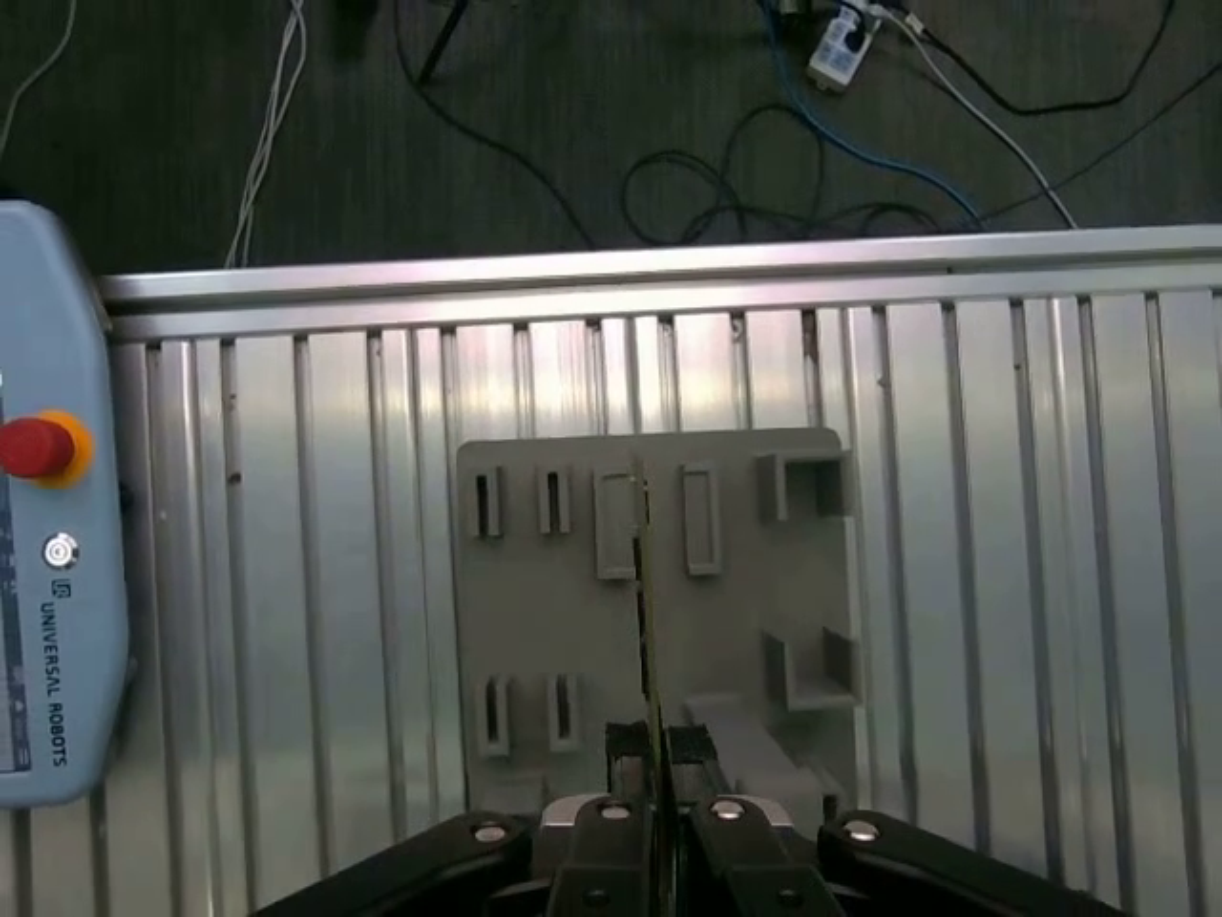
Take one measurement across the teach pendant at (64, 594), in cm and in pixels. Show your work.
Physical size ≈ 27.8 cm
Endpoints: (64, 235), (64, 803)
Apparent size = 803 - 235 = 568 px
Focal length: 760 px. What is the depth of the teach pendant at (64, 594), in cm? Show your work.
Distance = focal length × physical size / apparent size = 760 × 27.8 / 568 = 37.2 cm
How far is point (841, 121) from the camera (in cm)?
128.2
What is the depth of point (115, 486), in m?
0.370
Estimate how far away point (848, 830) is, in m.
0.107
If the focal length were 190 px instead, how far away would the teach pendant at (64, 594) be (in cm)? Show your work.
Distance = focal length × physical size / apparent size = 190 × 27.8 / 568 = 9.3 cm
